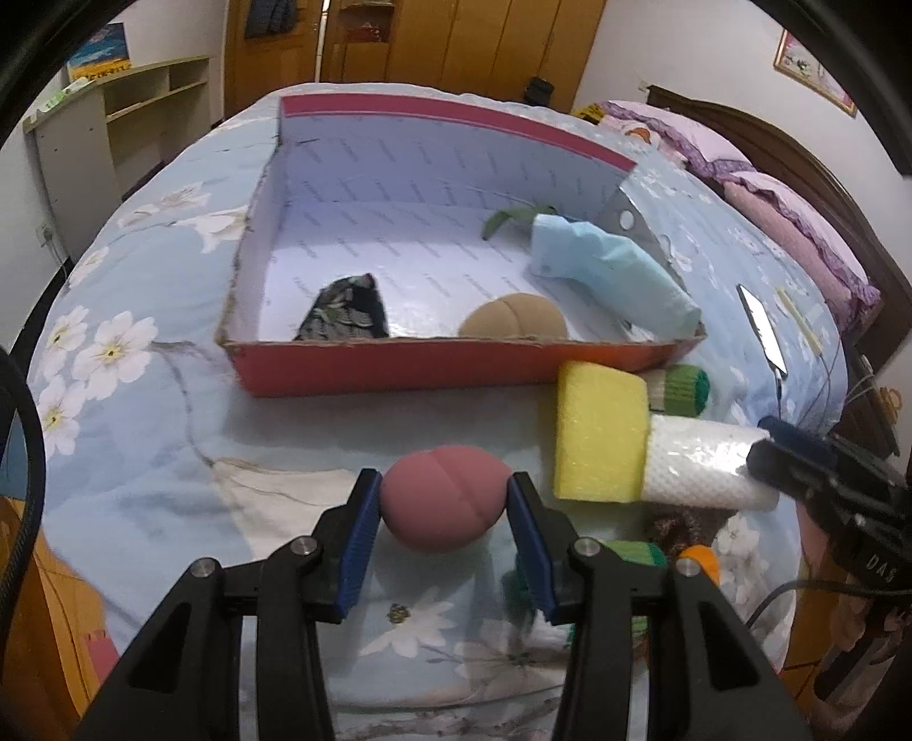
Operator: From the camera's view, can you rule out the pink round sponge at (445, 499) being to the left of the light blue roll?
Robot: no
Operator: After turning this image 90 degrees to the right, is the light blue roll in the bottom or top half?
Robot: bottom
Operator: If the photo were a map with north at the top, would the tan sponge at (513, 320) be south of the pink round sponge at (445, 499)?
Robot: no
